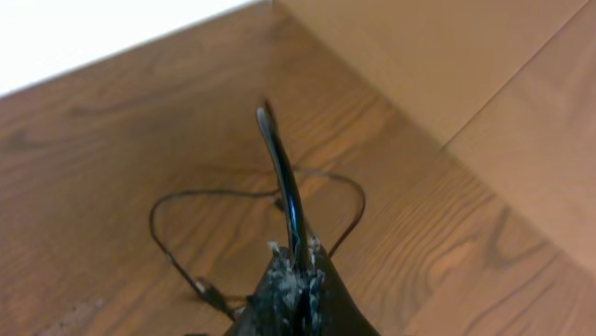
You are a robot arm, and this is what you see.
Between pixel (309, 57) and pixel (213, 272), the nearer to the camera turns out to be pixel (213, 272).
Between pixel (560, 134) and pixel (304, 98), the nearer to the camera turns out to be pixel (560, 134).
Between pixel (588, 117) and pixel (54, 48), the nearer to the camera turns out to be pixel (588, 117).
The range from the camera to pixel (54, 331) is 30.3 cm.
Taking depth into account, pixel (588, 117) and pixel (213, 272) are 41.6 cm apart.
